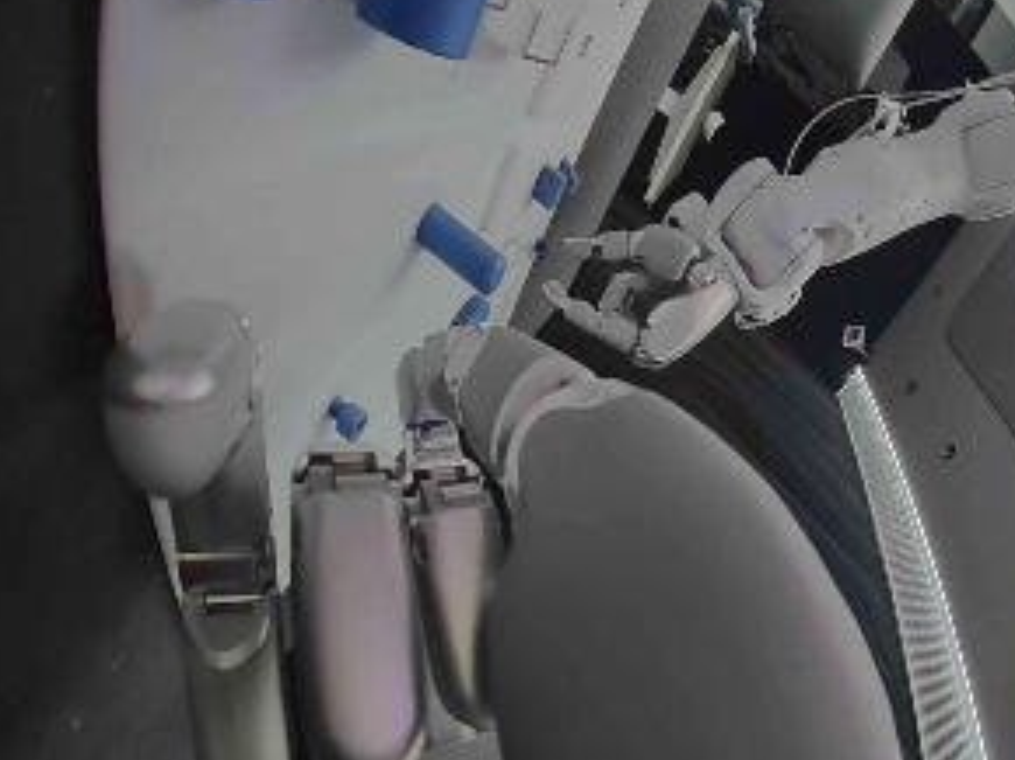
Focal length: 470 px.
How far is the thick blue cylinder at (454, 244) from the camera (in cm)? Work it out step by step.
Actual span ≈ 4.0 cm
Opposite edges: (421, 217), (500, 281)
Apparent span = √((500 − 421)² + (281 − 217)²) = 102 px
Distance = focal length × actual span / apparent span = 470 × 4.0 / 102 = 18.4 cm
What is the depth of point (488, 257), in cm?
17.9
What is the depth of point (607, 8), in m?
0.236
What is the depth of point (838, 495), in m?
2.029
